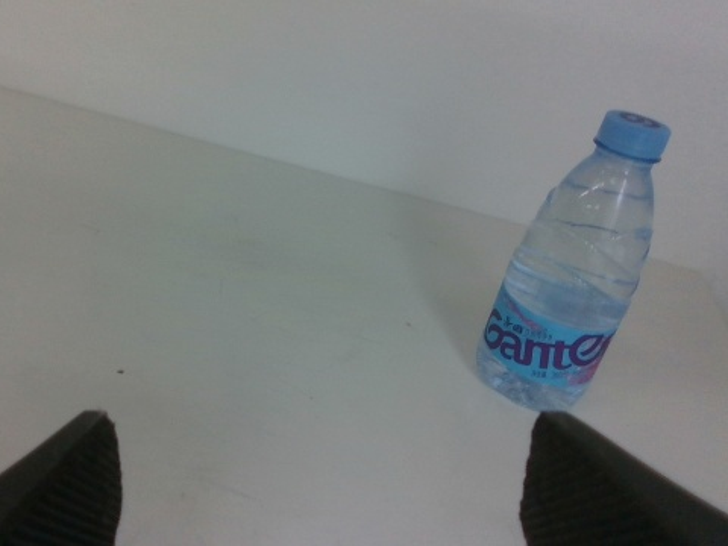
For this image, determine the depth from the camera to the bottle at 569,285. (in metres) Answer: Approx. 0.353 metres.
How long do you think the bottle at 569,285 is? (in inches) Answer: Approx. 6.5 inches.
